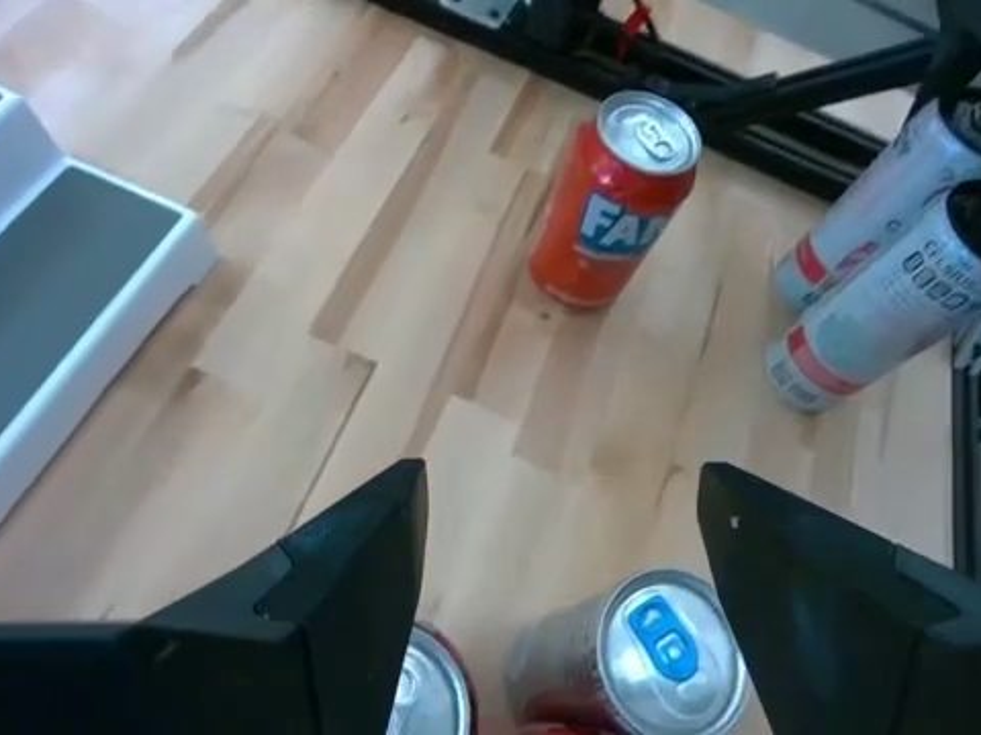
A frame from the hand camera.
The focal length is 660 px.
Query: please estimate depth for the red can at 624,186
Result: 31.9 cm
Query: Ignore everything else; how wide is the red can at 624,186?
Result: 6.3 cm
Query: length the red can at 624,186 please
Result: 12.5 cm
